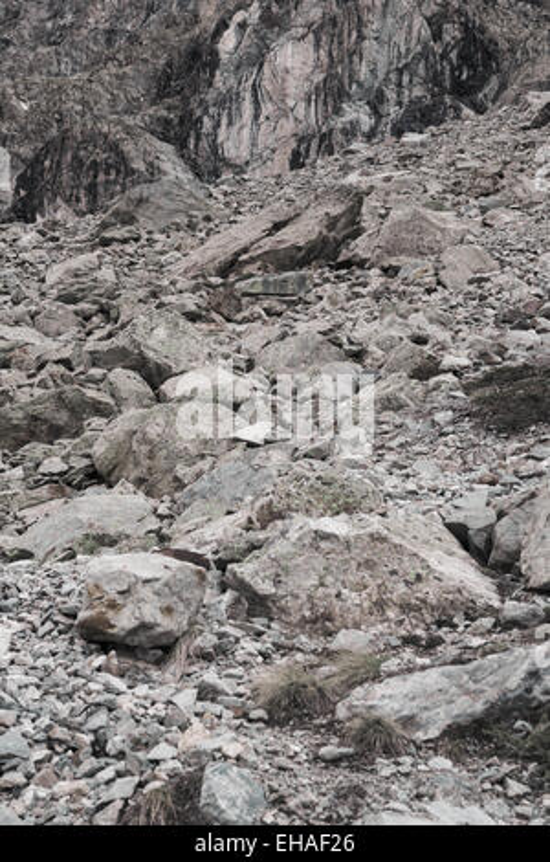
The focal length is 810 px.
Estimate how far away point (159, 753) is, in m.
5.348
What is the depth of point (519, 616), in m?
6.906
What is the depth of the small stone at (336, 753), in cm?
540.2
